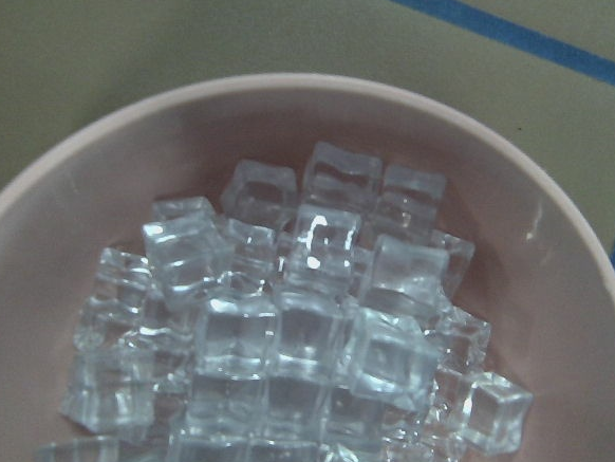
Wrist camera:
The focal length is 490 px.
If I'm looking through this camera, how far away is point (588,404)? No need to be exact.
around 155 millimetres

What's the distance to point (194,437) from the camera position? No need to be exact.
around 166 millimetres

How far is point (144,422) from where the picture was taken? No need to be exact.
around 165 millimetres

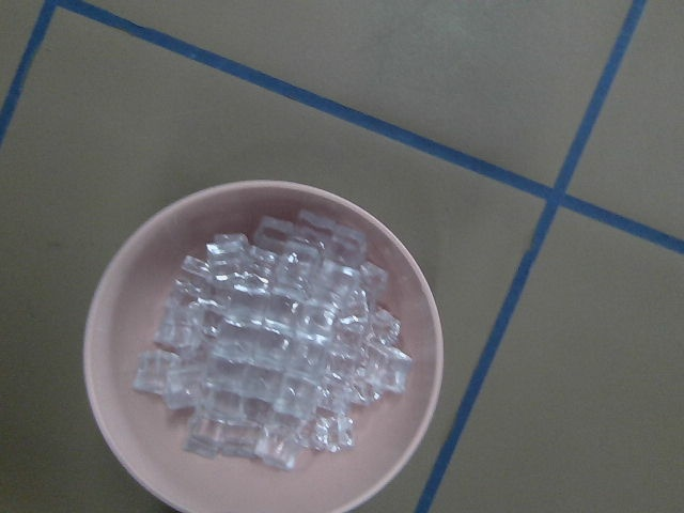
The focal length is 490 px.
If I'm looking through this camera, how far away is point (199,87)? No need to be exact.
around 367 millimetres

What's the distance to point (639,281) from the camera position? No need to be exact.
around 373 millimetres

How far is point (79,276) from where the picture was taken? No need to be exact.
around 372 millimetres

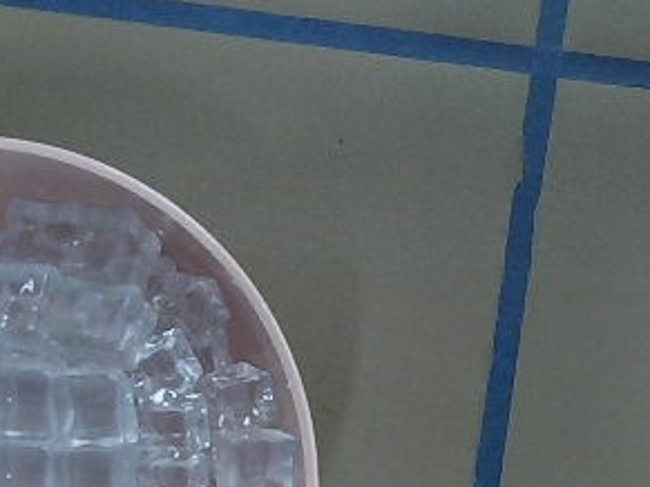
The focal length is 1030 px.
If I'm looking through this camera, how far away is point (23,215)? No need to be exact.
around 344 millimetres

What's the distance to point (378,217) from the camera position? No need to be exact.
around 387 millimetres

How far is point (108,222) from where the picture was taken? No need to be exact.
around 338 millimetres

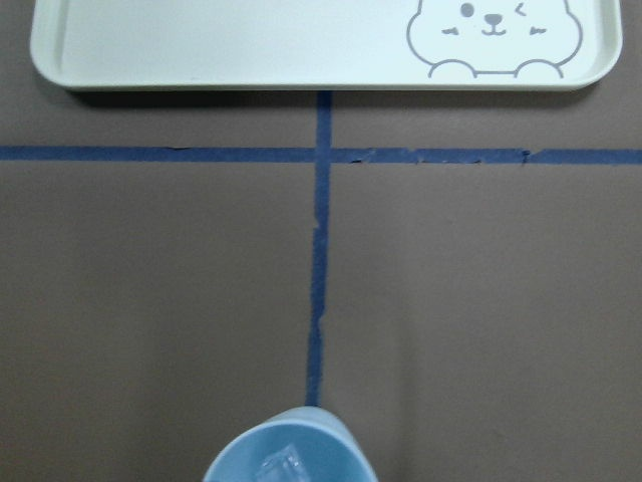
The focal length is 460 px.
If I'm looking through this camera, how far away is point (33,46)? No need to be exact.
around 306 millimetres

What's the distance to point (517,328) from the camera position? No need to be exact.
around 275 millimetres

How far is point (396,162) from where the picture was taken? No need to be exact.
around 293 millimetres

